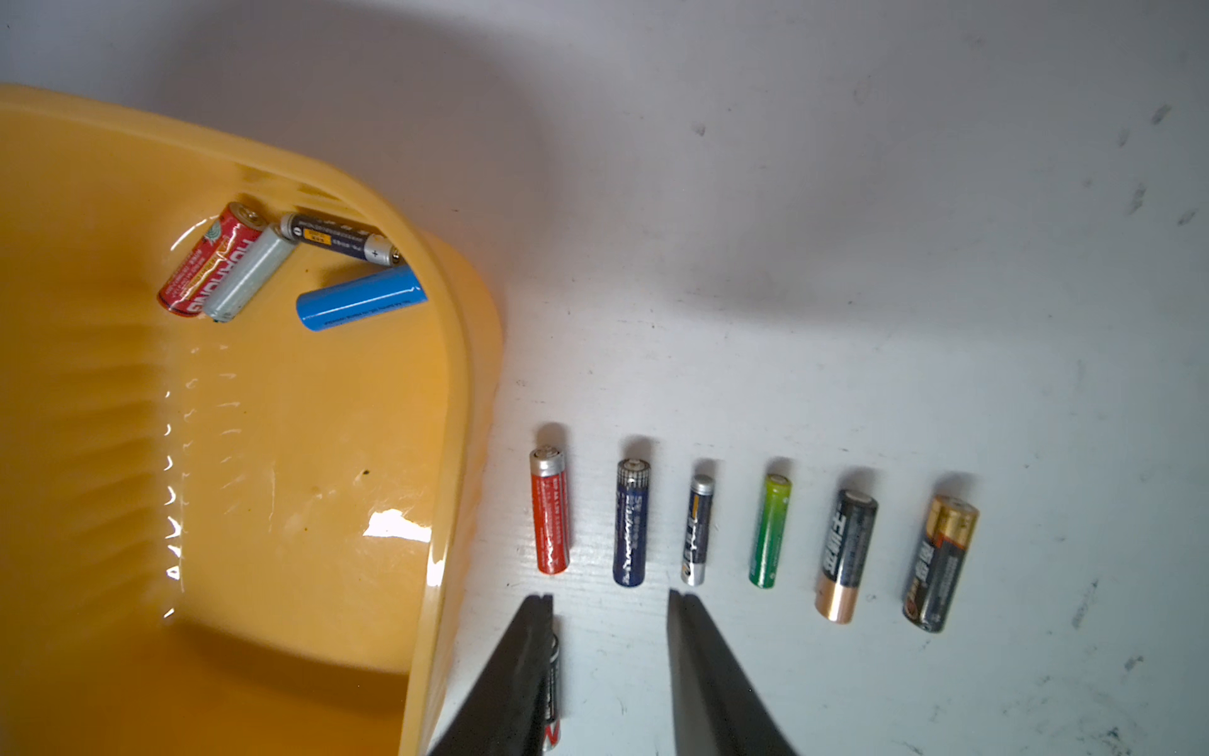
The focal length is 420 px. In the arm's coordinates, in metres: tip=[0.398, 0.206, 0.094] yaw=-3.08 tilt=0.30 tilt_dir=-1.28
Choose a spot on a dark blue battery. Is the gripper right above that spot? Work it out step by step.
Dark blue battery: pixel (631, 468)
Where the gripper would land: (618, 483)
Error right in the picture ≈ 0.004 m
Error up in the picture ≈ 0.005 m
Picture right, in the arm's axes = (cos(yaw), sin(yaw)) = (cos(-3.08), sin(-3.08)) = (-0.998, -0.062)
Picture up, in the arm's axes = (-sin(yaw), cos(yaw)) = (0.062, -0.998)
Move = error right × picture right + error up × picture up = 0.004 × (-0.998, -0.062) + 0.005 × (0.062, -0.998) = (-0.004, -0.005) m
New position = tip + move = (0.398, 0.206) + (-0.004, -0.005) = (0.394, 0.201) m
Distance to move = √((-0.004)² + (-0.005)²) = 0.006 m
Lined up (within 0.02 m)? 0.006 < 0.02, so yes
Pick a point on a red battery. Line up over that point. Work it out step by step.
Red battery: pixel (237, 227)
Where the gripper would land: (618, 483)
Error right in the picture ≈ -0.139 m
Error up in the picture ≈ 0.089 m
Picture right, in the arm's axes = (cos(yaw), sin(yaw)) = (cos(-3.08), sin(-3.08)) = (-0.998, -0.062)
Picture up, in the arm's axes = (-sin(yaw), cos(yaw)) = (0.062, -0.998)
Move = error right × picture right + error up × picture up = -0.139 × (-0.998, -0.062) + 0.089 × (0.062, -0.998) = (0.144, -0.080) m
New position = tip + move = (0.398, 0.206) + (0.144, -0.080) = (0.542, 0.126) m
Distance to move = √(0.144² + (-0.080)²) = 0.165 m
Lined up already (within 0.02 m)? 0.165 ≥ 0.02, so no
